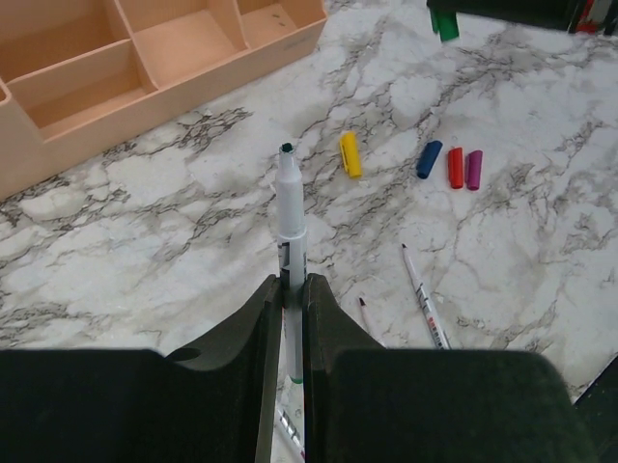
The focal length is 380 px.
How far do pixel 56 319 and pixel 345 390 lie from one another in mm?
274

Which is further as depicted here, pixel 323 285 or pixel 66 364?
pixel 323 285

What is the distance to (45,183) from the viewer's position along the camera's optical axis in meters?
0.266

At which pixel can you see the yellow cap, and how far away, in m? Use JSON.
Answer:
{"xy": [350, 154], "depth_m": 0.335}

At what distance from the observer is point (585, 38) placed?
496 mm

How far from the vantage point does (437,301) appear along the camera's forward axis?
0.334 metres

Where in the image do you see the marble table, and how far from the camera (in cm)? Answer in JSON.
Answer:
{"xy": [542, 250], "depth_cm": 38.3}

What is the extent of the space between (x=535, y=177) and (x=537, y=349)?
182 millimetres

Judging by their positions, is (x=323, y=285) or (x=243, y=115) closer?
(x=323, y=285)

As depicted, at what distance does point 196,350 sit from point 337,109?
1.033 ft

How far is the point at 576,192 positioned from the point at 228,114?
15.10 inches

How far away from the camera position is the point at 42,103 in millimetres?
246

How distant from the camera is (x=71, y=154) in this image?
261mm

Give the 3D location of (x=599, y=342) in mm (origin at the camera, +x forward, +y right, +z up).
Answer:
(374, 287, -106)

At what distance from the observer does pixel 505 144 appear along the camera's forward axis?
0.406 metres

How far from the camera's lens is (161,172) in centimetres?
29.2

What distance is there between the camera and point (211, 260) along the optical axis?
0.286 meters

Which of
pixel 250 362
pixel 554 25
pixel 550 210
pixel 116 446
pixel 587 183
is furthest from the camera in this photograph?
pixel 587 183

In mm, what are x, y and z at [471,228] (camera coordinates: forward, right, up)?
(364, 154, 8)
